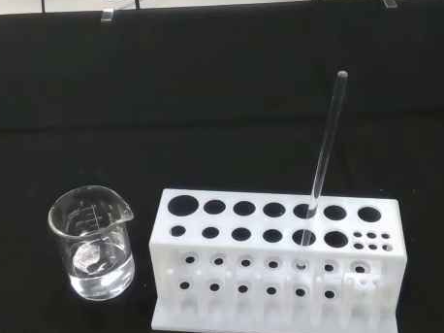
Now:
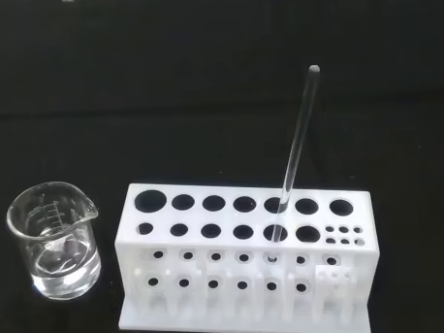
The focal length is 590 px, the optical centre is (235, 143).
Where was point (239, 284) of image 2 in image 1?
[269, 290]
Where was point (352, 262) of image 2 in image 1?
[380, 270]
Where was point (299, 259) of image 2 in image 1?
[327, 267]
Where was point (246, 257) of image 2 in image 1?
[275, 264]
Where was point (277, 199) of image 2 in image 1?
[306, 205]
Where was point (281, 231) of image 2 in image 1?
[310, 236]
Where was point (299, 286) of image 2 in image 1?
[327, 293]
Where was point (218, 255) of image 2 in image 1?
[248, 262]
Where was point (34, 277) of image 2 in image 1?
[71, 277]
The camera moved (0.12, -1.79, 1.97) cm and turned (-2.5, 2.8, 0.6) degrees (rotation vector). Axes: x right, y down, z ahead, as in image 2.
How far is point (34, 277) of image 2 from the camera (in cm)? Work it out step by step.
Match in image 1: (71, 277)
Lens distortion: small
With the camera's turn undone = (71, 277) rotated by (2.5, -2.8, -0.6) degrees = (42, 254)
Disparity in y = 254 - 277 = -23 px
Pixels from centre = 254 - 143 = 111 px
Depth = (focal length × move down - pixels from centre × move ahead) / disparity = (590 × (-1.79) - 111 × 1.97) / (-23) = (-1056.1 - 218.67) / (-23) = -1274.77 / (-23) = 55.4 cm
